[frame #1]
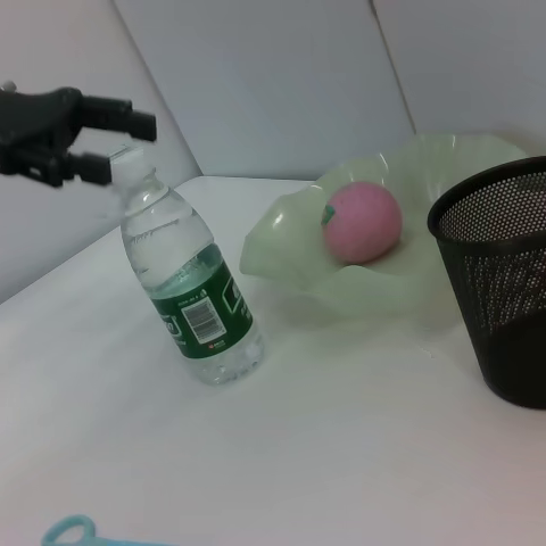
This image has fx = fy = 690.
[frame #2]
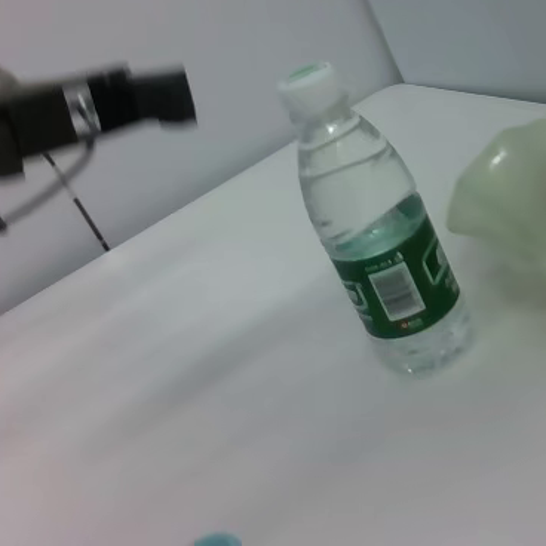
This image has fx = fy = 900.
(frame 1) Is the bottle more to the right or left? left
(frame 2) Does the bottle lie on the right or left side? right
